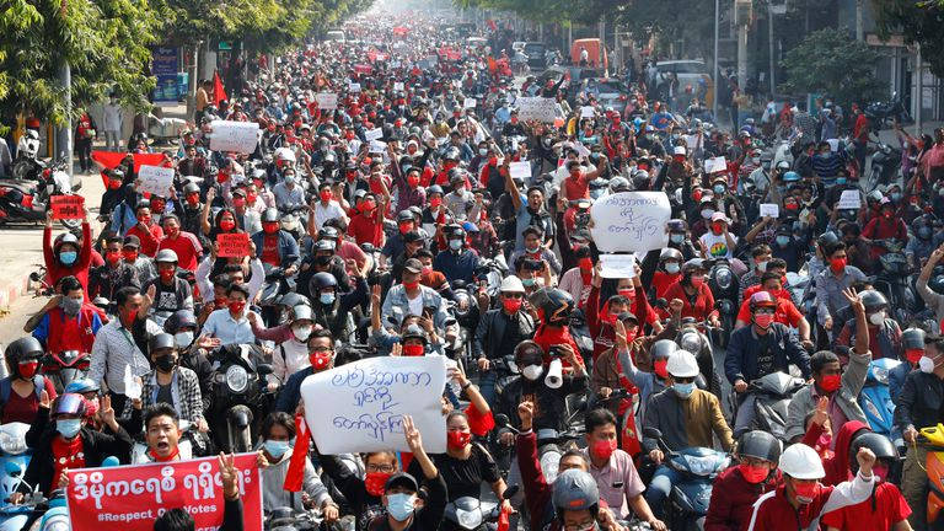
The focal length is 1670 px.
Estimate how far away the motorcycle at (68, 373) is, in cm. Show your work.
Endpoints: (42, 363), (89, 363)
Actual size ≈ 32.7 cm
Apparent size = 89 - 42 = 47 px
Depth = focal length · actual size / apparent size = 1670 · 32.7 / 47 = 1161.9 cm
